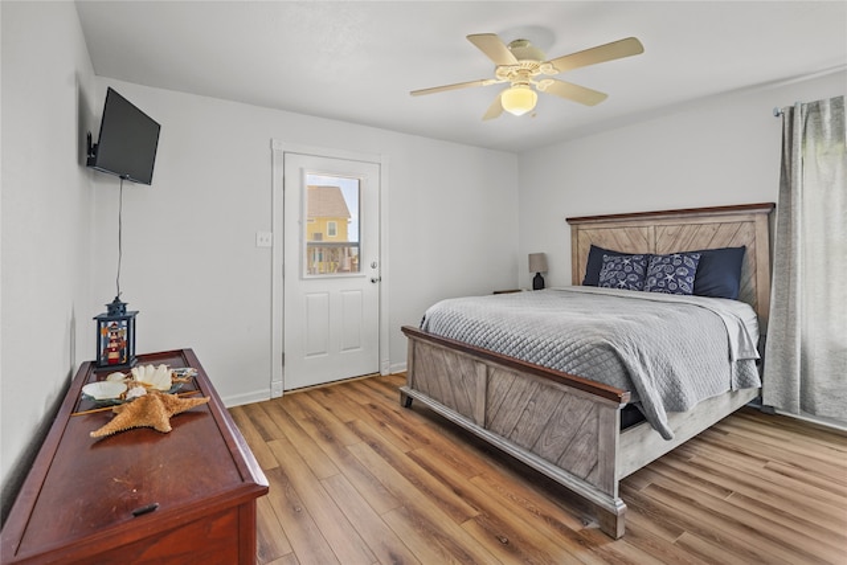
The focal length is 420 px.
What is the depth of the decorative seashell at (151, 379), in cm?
150.7
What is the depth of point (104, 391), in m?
1.426
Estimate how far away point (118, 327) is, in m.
1.883
